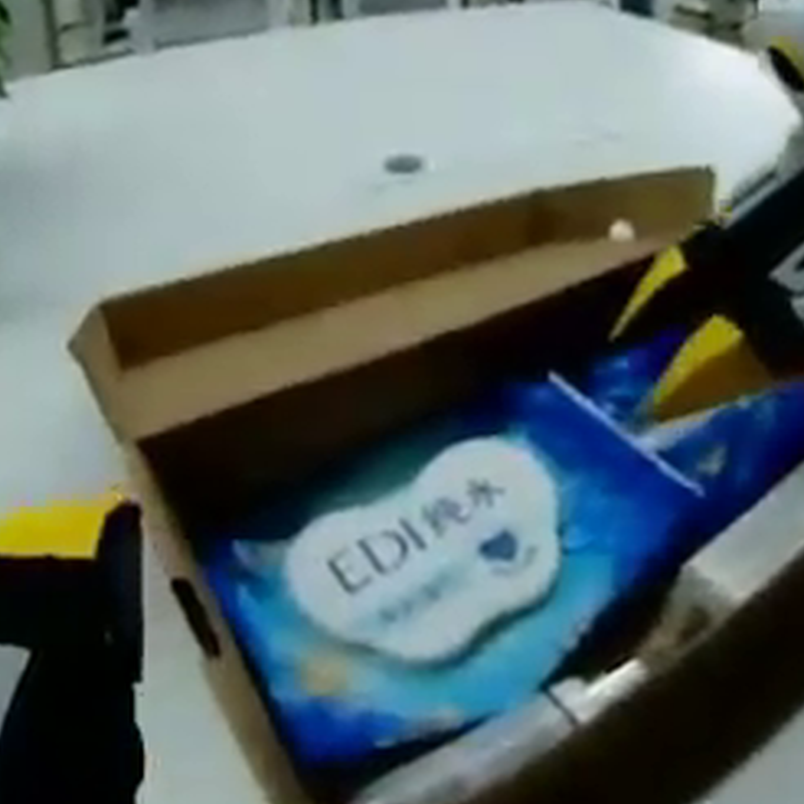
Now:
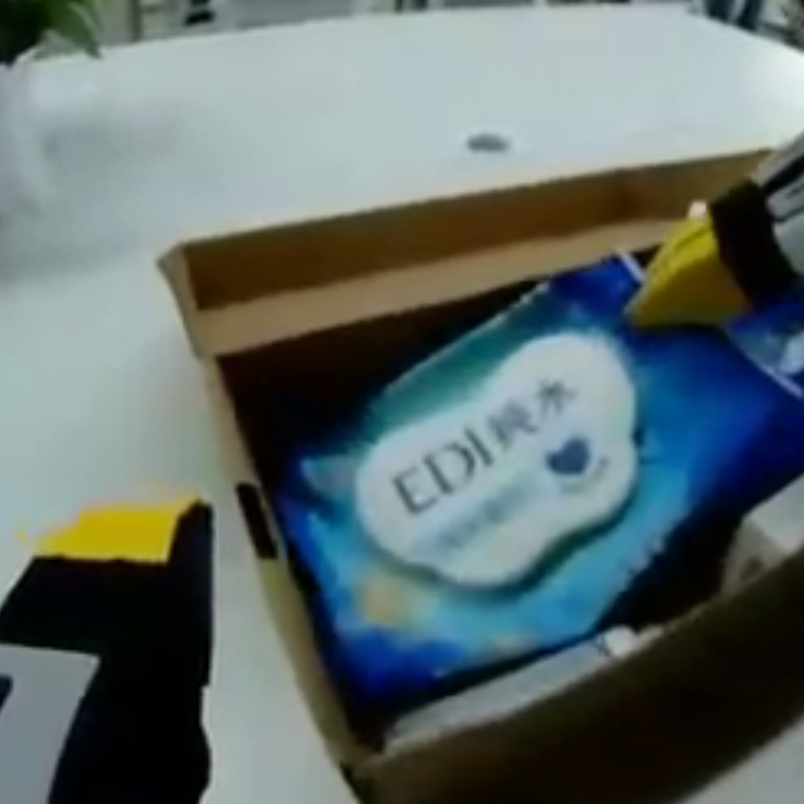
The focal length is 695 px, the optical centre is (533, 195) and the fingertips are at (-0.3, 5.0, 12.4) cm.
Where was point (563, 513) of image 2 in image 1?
[496, 594]
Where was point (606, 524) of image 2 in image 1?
[536, 606]
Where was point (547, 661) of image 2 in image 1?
[495, 724]
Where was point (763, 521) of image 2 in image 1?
[704, 569]
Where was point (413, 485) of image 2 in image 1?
[347, 566]
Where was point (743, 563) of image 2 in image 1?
[681, 622]
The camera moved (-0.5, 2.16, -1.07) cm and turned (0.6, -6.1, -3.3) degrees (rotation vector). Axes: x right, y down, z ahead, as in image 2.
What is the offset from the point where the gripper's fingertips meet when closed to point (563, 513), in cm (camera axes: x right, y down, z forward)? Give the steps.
Match in image 1: (496, 594)
Lens distortion: too large to triangulate
Depth by eye ≈ 21.6 cm
Right of the camera ≈ 1.0 cm
Down from the camera ≈ 10.6 cm
From the fingertips = (right, down, depth) - fingertips = (1.0, 10.6, 21.6) - (-0.3, 5.0, 12.4) = (1.3, 5.6, 9.2) cm
Would closing now pinch that exact spot? no
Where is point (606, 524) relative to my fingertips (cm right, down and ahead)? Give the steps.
Match in image 1: (536, 606)
Lens distortion: too large to triangulate
Depth by eye ≈ 21.5 cm
Right of the camera ≈ 2.5 cm
Down from the camera ≈ 11.1 cm
From the fingertips = (right, down, depth) - fingertips = (2.5, 11.1, 21.5) - (-0.3, 5.0, 12.4) = (2.8, 6.1, 9.1) cm
Would closing now pinch that exact spot? no
